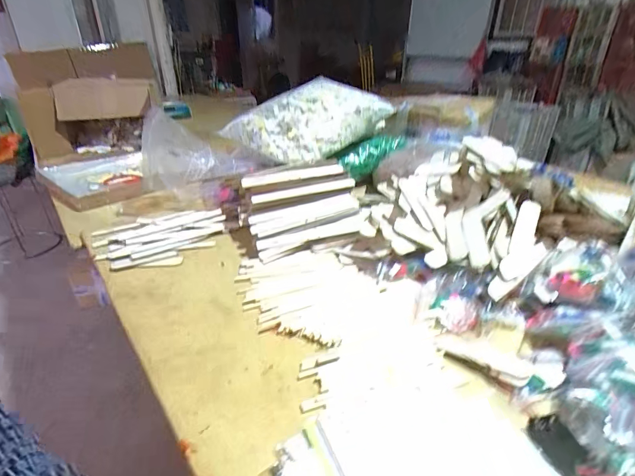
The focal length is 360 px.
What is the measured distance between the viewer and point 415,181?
654 mm

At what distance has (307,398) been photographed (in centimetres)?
38.1

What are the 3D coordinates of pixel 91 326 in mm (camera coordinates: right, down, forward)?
(-874, 343, 1392)

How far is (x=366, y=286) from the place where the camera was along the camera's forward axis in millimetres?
540

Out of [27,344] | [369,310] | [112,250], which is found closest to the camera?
[369,310]

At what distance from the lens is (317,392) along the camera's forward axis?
1.266 feet

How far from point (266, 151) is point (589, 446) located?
2.198 feet

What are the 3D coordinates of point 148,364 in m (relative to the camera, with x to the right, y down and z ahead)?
(-0.196, 0.147, 0.419)

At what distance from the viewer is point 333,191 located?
2.229 feet

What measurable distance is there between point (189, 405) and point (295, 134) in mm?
583

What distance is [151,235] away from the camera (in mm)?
661

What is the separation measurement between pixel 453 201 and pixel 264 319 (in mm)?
385

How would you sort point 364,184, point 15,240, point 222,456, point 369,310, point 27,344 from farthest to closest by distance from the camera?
point 15,240, point 27,344, point 364,184, point 369,310, point 222,456

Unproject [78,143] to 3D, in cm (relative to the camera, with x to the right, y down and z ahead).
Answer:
(-82.1, -32.3, 123.9)

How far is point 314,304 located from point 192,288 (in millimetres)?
192

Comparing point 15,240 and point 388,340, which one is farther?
point 15,240

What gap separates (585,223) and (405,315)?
333 mm

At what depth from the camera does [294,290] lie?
0.53 meters

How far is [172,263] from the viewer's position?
1.983 ft

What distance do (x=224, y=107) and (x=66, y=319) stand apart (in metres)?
1.69

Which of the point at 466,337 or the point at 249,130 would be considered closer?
the point at 466,337

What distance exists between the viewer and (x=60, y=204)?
0.84 m

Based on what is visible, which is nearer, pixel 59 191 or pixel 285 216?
pixel 285 216
